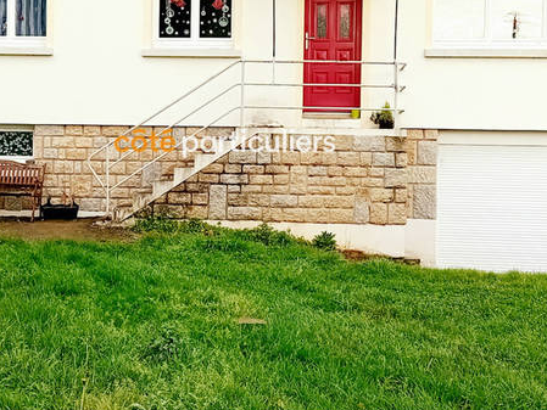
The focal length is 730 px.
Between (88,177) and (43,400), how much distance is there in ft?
25.5

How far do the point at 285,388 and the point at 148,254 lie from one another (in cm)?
458

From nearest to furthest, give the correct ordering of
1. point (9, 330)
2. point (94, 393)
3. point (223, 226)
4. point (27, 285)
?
point (94, 393), point (9, 330), point (27, 285), point (223, 226)

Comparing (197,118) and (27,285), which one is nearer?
(27,285)

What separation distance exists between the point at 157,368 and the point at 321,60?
25.5 ft

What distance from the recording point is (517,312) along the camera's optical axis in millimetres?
7804

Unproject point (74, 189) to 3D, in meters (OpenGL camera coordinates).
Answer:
(-3.35, 0.28, -12.10)

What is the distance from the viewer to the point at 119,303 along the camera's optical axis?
269 inches

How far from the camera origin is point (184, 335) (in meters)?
6.05

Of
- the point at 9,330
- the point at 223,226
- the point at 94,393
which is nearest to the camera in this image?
the point at 94,393

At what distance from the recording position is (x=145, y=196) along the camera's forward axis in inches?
461

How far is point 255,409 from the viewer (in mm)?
4838

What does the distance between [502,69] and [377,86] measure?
80.3 inches

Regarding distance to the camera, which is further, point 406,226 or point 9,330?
point 406,226

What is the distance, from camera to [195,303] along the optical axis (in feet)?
23.2

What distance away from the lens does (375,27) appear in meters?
12.1

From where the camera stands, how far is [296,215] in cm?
1179

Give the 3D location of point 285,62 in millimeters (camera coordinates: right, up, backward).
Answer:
(188, 2356, -11905)

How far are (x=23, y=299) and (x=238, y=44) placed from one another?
6686 mm

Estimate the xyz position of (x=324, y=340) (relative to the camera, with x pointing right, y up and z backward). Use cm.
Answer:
(41, -112, -627)

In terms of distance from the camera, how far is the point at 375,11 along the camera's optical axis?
1206cm

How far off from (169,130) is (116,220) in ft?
5.80

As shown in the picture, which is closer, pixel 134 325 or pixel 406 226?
pixel 134 325
